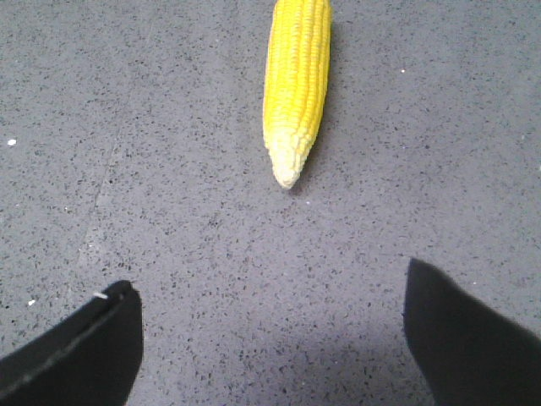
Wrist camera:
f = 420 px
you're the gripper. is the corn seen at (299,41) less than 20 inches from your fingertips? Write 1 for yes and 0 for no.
1
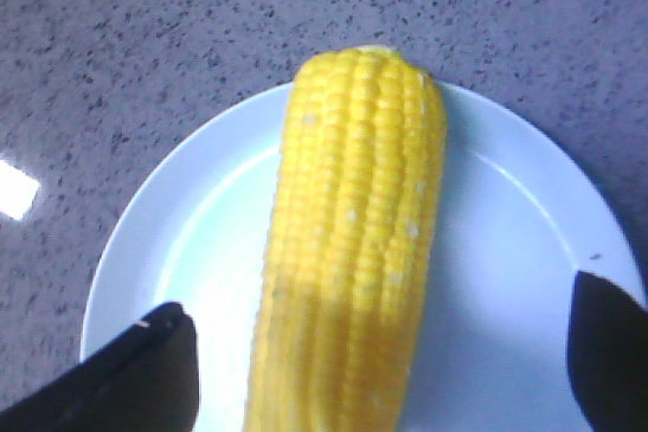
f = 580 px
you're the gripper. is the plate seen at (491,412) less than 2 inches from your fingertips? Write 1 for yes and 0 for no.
0
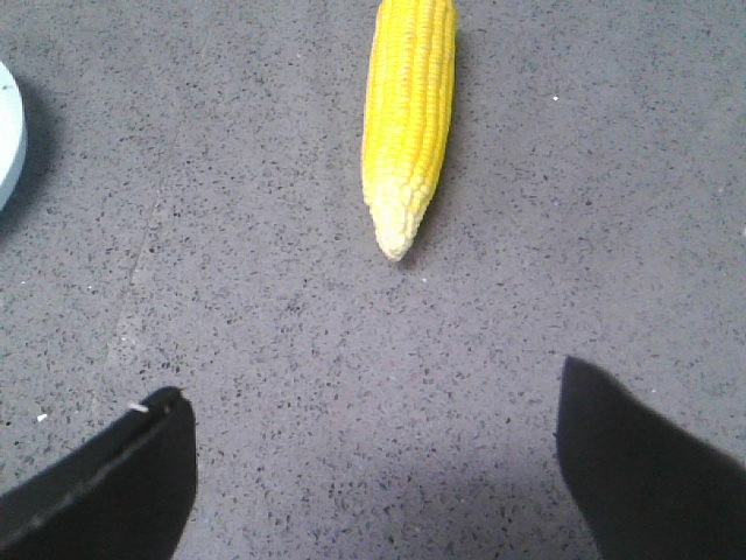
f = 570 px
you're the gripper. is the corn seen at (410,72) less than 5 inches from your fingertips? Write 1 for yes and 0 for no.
0
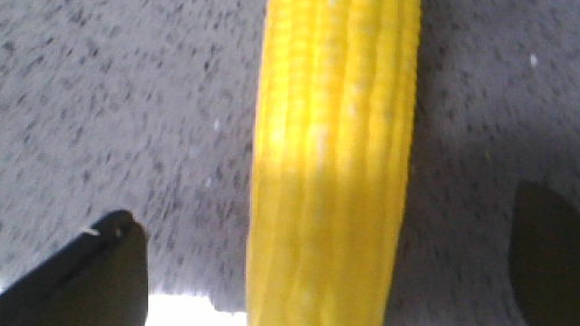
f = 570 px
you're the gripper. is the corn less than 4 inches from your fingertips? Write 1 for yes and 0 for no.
1
